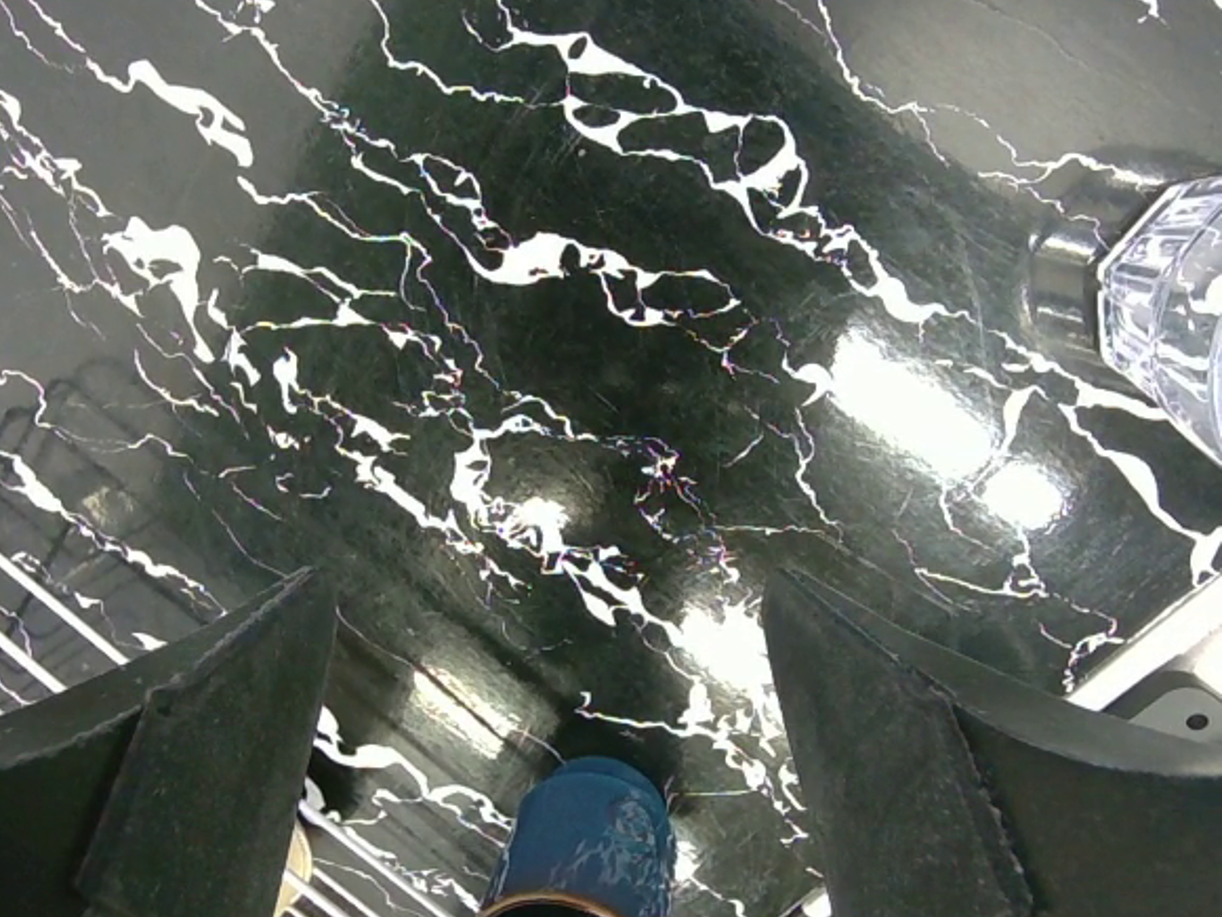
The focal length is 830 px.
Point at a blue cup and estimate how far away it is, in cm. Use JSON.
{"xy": [581, 852], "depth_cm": 27.1}
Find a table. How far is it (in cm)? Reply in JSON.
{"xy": [543, 583], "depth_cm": 30.9}
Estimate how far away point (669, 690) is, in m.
0.312
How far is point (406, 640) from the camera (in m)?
0.331
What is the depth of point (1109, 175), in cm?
22.7
